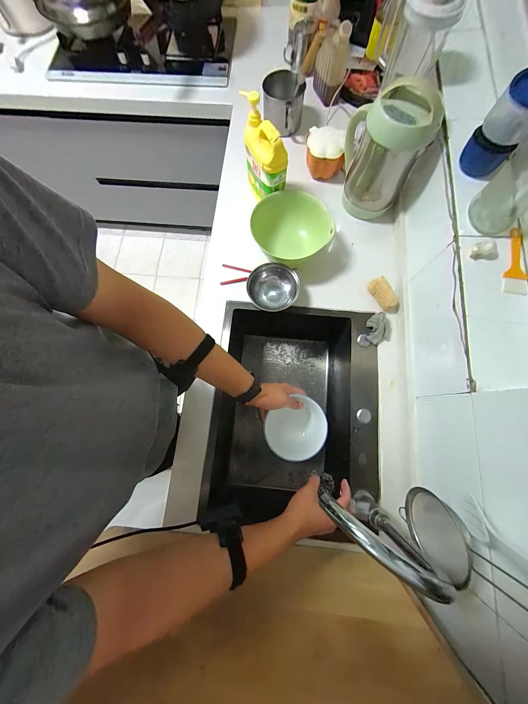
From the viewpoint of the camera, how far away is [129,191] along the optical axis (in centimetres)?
129.3

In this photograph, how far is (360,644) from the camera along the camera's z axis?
36.0 centimetres

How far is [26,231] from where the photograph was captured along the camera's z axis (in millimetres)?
202

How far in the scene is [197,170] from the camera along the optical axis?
1169mm

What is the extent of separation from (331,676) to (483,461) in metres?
0.43

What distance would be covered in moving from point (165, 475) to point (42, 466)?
987mm

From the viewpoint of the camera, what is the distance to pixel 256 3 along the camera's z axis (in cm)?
104.9

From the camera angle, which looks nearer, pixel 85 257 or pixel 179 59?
pixel 85 257

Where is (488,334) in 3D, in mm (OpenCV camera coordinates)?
(463, -37, 489)

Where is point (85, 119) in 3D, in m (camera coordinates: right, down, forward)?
(-0.703, -0.916, 0.935)

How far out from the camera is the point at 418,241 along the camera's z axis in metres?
0.64

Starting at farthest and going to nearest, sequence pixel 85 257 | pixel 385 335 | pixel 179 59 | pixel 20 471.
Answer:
pixel 179 59, pixel 385 335, pixel 85 257, pixel 20 471

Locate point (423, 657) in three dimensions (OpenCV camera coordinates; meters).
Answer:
(0.231, 0.442, 0.343)

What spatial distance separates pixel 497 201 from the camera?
46.9cm

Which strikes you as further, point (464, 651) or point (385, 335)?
point (385, 335)

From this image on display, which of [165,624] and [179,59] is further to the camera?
[179,59]

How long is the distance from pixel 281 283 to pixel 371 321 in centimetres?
28.0

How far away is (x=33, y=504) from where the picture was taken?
218 millimetres

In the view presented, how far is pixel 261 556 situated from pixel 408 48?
44.20 inches

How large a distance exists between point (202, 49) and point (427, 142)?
1.03 meters

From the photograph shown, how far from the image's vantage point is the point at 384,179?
633 mm

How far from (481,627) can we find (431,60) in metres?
1.21

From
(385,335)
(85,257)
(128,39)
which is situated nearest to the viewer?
(85,257)
